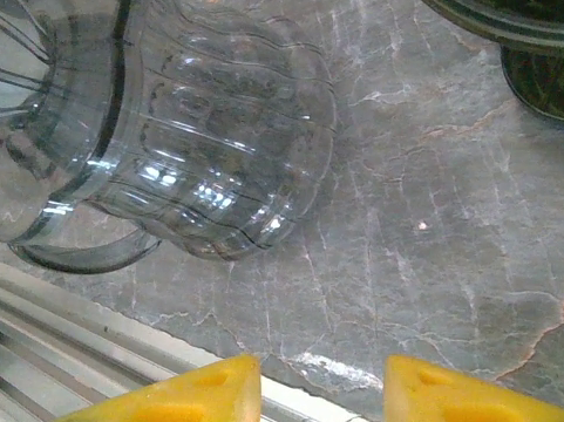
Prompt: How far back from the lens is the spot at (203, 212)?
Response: 16.0 cm.

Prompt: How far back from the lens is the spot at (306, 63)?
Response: 18.0 cm.

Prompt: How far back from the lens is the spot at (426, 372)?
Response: 8.0 cm.

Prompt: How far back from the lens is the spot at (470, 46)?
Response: 15.9 cm.

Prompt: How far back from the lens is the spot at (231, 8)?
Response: 23.3 cm.

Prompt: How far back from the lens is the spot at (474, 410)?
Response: 6.8 cm.

